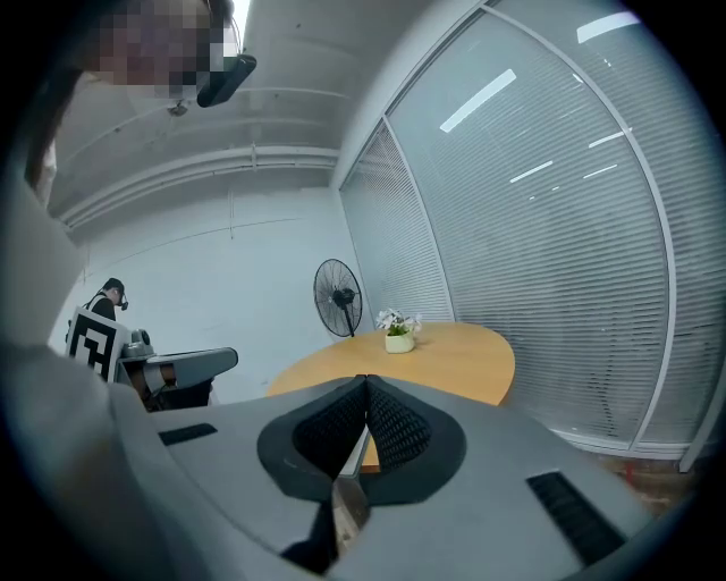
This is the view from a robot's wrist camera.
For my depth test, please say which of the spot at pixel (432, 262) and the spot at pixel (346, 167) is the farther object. spot at pixel (346, 167)
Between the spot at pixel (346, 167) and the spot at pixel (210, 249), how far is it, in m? 1.77
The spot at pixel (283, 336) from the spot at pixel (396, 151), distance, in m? 2.01
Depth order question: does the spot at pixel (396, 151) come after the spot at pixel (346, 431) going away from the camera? Yes.
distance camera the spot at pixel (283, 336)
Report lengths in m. 1.71
